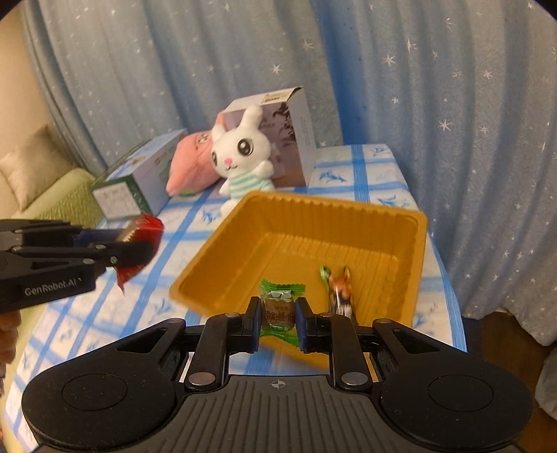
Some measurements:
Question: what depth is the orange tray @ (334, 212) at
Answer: 35.0 cm

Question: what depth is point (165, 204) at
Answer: 61.7 cm

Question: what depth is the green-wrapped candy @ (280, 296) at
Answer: 14.3 cm

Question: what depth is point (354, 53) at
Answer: 48.4 cm

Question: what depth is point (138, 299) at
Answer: 40.1 cm

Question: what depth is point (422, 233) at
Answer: 27.0 cm

